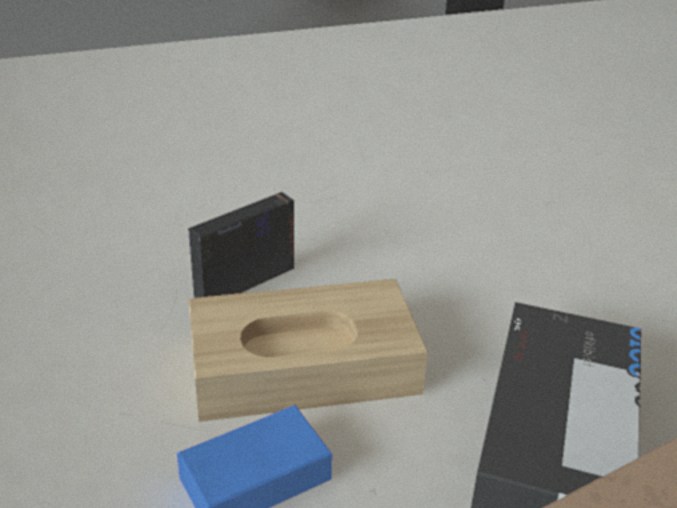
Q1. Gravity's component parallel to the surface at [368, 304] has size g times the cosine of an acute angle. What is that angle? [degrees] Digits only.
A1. 90

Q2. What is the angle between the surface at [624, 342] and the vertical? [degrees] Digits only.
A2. 90

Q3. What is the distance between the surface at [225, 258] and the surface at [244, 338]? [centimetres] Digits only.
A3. 5.2

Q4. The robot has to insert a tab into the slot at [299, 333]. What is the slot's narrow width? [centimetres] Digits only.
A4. 2.6

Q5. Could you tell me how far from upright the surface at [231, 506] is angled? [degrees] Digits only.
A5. 1

